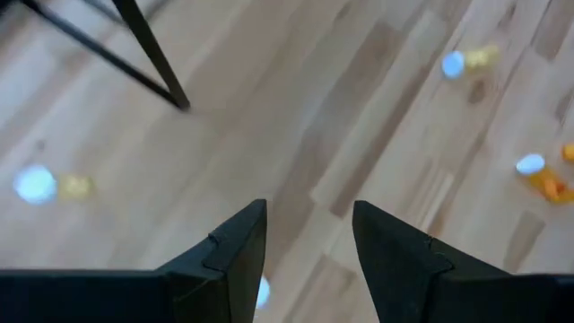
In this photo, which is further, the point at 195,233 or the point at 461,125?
the point at 461,125

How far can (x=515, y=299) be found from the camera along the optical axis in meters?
0.042

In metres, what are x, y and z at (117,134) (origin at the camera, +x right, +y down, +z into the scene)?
(-0.169, -0.029, 0.284)

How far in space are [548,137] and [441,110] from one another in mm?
145

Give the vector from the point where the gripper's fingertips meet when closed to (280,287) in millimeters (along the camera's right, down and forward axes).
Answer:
(-19, 103, 177)

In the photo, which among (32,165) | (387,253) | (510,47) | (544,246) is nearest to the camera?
(387,253)

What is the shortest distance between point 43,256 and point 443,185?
1.331 ft

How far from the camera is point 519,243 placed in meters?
0.329

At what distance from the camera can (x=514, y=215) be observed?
33.3 cm

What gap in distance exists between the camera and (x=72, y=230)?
0.872 feet

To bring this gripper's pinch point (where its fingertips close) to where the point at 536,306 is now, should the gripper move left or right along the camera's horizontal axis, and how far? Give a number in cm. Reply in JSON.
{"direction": "right", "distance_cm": 2.3}

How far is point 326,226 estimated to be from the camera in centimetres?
30.1

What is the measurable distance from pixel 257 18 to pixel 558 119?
0.389 m

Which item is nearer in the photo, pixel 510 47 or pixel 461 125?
pixel 461 125

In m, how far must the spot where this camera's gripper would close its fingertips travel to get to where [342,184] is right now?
0.205

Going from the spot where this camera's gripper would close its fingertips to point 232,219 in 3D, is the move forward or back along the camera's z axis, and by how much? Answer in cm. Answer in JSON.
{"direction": "back", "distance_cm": 2.4}

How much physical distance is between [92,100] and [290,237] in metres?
0.239

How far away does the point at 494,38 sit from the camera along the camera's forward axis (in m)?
0.364

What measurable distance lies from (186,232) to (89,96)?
166mm

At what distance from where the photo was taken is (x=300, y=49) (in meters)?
0.325

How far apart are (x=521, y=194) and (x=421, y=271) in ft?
1.205

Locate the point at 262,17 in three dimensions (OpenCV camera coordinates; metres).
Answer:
(-0.030, -0.164, 0.324)

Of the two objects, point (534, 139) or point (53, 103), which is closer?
point (53, 103)

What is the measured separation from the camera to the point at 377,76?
0.333 metres

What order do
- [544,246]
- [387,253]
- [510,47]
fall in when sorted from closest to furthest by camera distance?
1. [387,253]
2. [544,246]
3. [510,47]

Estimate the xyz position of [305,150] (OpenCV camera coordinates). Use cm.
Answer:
(1.8, -1.5, 30.9)

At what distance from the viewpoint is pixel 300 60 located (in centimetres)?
32.3
